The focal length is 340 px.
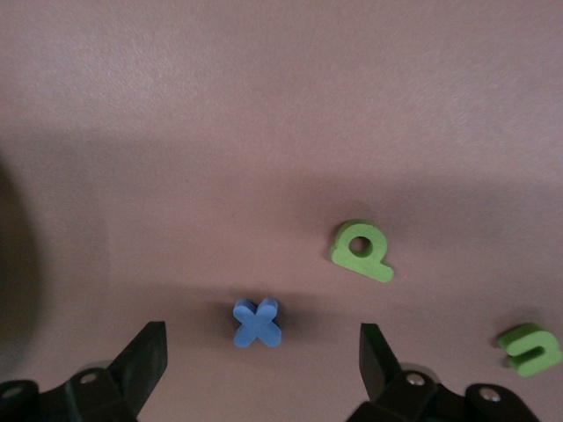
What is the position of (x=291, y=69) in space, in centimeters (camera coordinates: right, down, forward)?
(0.3, -6.5, 15.3)

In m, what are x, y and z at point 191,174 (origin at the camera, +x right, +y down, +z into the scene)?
(-0.045, -0.019, 0.164)

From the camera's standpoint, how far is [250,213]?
16.8cm

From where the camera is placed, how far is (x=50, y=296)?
0.586ft

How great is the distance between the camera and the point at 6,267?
17.5 centimetres

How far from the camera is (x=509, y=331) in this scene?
0.181m

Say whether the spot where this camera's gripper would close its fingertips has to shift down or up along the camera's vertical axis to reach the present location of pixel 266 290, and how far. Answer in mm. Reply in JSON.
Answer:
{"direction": "up", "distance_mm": 23}

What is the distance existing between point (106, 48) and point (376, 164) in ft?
0.440

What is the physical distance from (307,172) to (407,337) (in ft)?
0.342

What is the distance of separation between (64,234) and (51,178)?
0.028 m

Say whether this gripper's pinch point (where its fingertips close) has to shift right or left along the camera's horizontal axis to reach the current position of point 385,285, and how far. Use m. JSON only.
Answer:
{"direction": "right", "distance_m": 0.063}

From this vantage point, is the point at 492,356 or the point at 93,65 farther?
the point at 492,356

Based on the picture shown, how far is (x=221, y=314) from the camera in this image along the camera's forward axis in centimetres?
18.1

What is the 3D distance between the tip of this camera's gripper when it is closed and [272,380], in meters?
0.040

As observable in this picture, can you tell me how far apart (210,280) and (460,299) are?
0.429 feet

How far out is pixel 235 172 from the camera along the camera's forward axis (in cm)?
16.4

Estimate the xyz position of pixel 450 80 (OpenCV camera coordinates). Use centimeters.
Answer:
(7.5, -6.1, 15.3)

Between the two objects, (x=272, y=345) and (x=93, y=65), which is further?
(x=272, y=345)

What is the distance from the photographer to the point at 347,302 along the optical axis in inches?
7.03

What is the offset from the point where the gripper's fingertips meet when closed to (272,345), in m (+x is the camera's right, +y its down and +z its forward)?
(0.004, 0.006, 0.013)

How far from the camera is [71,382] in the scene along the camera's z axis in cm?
10.3

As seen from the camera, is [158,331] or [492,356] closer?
[158,331]

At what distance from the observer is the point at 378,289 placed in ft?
0.580
